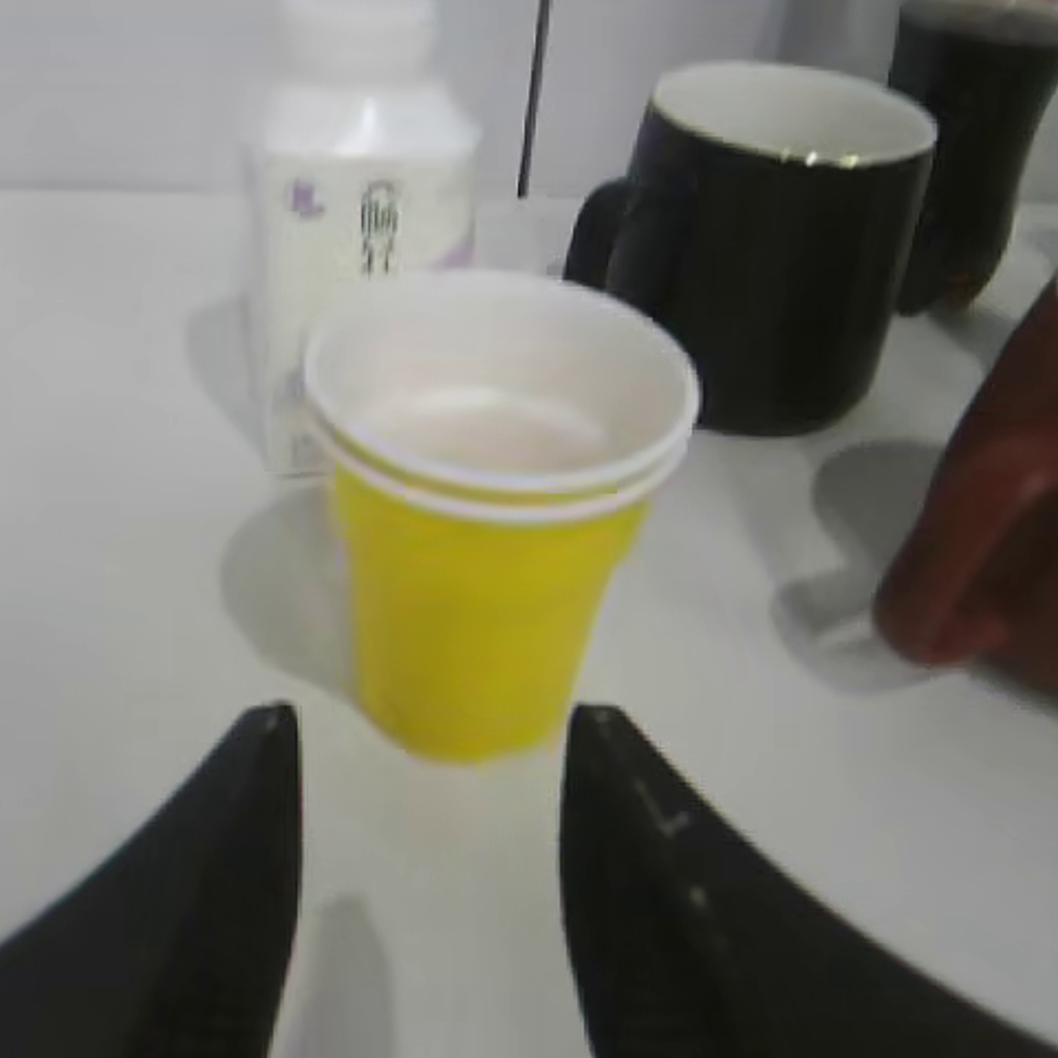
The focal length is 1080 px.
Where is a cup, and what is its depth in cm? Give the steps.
Pixel: (505, 417)
Endpoints: (482, 273), (559, 725)
Span in pixels = √((559 - 482)² + (725 - 273)²) = 459 px
Actual span ≈ 9.7 cm
Distance from the camera = focal length · actual span / span in pixels = 1080 · 9.7 / 459 = 22.8 cm
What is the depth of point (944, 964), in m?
0.20
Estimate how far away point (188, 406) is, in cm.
33.0
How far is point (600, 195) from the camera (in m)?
0.30
